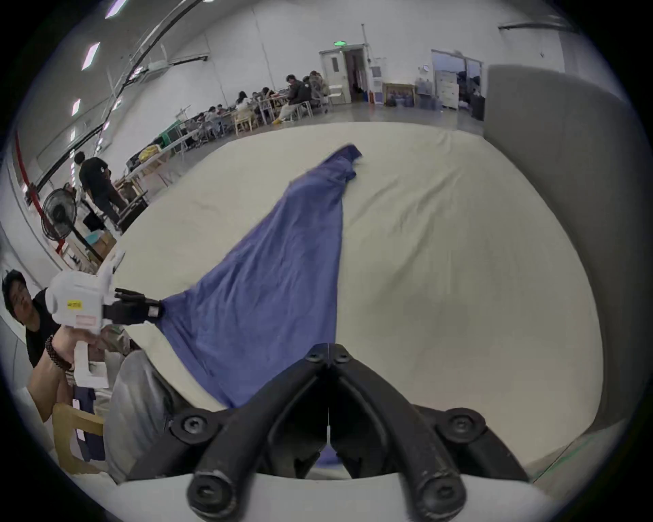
Is pixel (x=408, y=173) nearer the camera than pixel (x=208, y=123), or is it the reverse?
pixel (x=408, y=173)
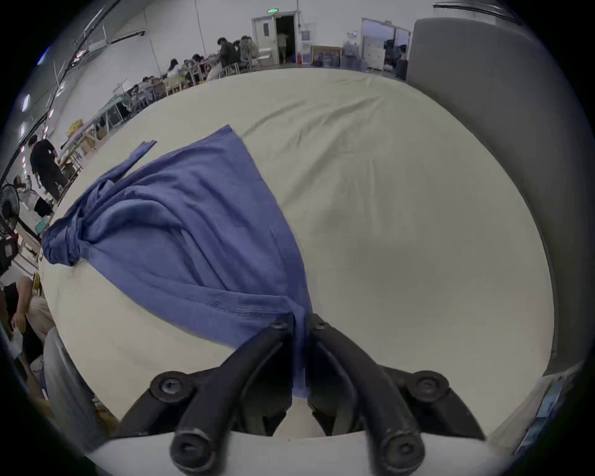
Is pixel (x=389, y=150) nearer the camera than pixel (x=212, y=320), or is it the reverse?
pixel (x=212, y=320)
